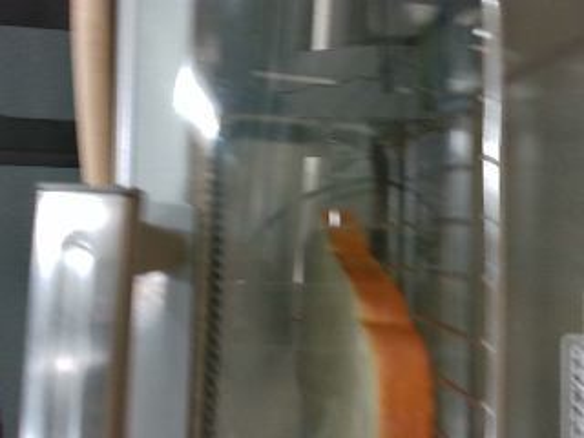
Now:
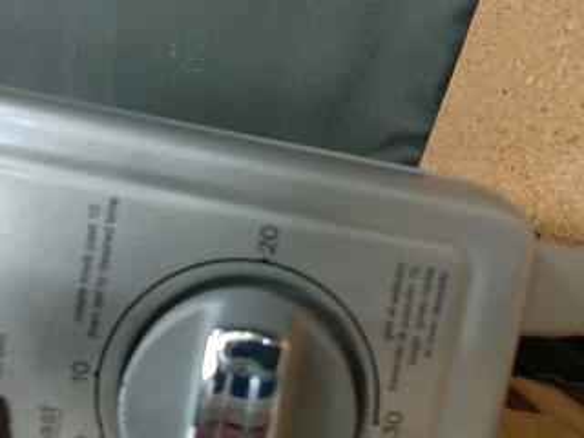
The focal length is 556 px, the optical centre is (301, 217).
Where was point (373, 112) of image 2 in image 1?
out of view
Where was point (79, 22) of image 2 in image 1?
out of view
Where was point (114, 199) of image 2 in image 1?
out of view
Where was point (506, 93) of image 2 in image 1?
out of view
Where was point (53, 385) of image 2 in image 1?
out of view
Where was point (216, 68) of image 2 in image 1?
out of view
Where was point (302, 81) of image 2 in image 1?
out of view
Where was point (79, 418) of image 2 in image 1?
out of view
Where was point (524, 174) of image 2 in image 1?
out of view
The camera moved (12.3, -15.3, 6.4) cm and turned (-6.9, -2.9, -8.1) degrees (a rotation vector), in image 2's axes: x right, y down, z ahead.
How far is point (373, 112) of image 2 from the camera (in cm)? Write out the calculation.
Match in image 1: out of view, so can't triangulate
Estimated depth ≈ 35.1 cm
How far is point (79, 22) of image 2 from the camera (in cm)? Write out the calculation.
Match in image 1: out of view, so can't triangulate
Estimated depth ≈ 33.9 cm
